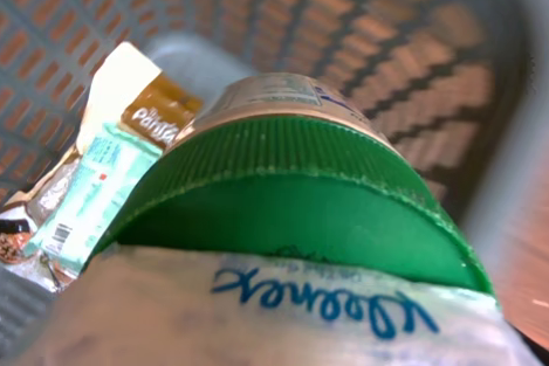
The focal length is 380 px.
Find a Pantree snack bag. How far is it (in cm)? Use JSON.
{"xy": [142, 109], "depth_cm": 33.8}
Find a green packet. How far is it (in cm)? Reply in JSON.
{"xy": [121, 156], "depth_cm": 31.6}
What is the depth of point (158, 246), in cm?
7.0
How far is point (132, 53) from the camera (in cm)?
34.9
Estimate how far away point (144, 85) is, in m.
0.35
